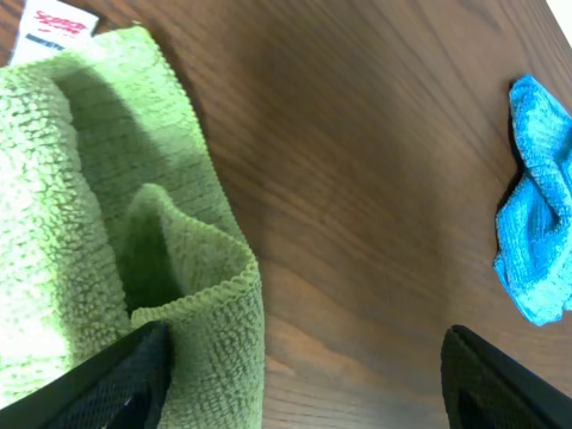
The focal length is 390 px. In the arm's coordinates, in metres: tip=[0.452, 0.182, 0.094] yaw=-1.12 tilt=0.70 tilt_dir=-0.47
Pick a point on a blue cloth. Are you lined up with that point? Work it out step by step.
Blue cloth: pixel (557, 232)
Spot straight below the gripper: (180, 282)
Offset right in the picture ≈ 0.263 m
Offset up in the picture ≈ 0.016 m
Picture right, in the arm's axes = (cos(yaw), sin(yaw)) = (cos(-1.12), sin(-1.12)) = (0.436, -0.900)
Picture up, in the arm's axes = (-sin(yaw), cos(yaw)) = (0.900, 0.436)
Move = offset right × picture right + offset up × picture up = 0.263 × (0.436, -0.900) + 0.016 × (0.900, 0.436) = (0.129, -0.230) m
Target = tip + move = (0.452, 0.182) + (0.129, -0.230) = (0.581, -0.048) m
Length of the move = √(0.129² + (-0.230)²) = 0.264 m
Lined up (within 0.02 m)? 0.264 ≥ 0.02, so no
